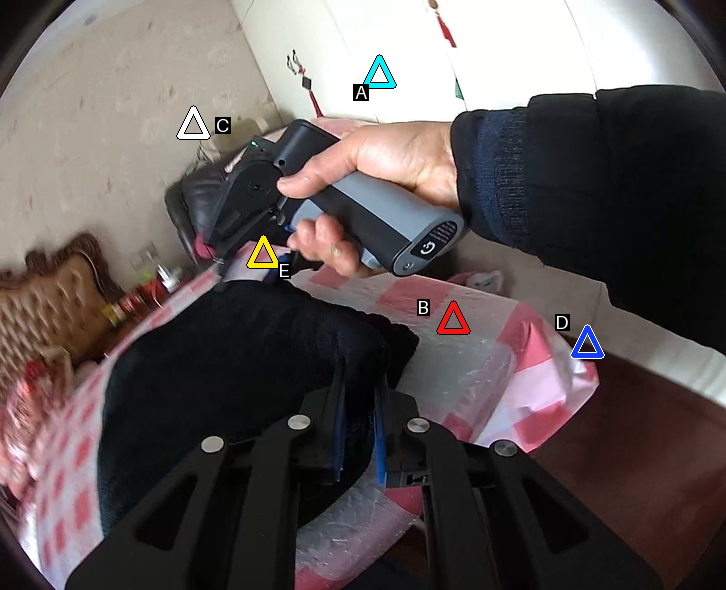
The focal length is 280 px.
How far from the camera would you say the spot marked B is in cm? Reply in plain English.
Its depth is about 19.9 cm.

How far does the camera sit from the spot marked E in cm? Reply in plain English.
It's 49.6 cm away.

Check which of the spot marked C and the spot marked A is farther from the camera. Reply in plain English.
The spot marked C.

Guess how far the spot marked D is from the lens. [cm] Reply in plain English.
The camera is 77.0 cm from the spot marked D.

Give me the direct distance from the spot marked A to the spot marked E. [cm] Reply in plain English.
Roughly 81.2 cm in a straight line.

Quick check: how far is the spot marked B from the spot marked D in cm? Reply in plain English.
My estimate is 93.7 cm.

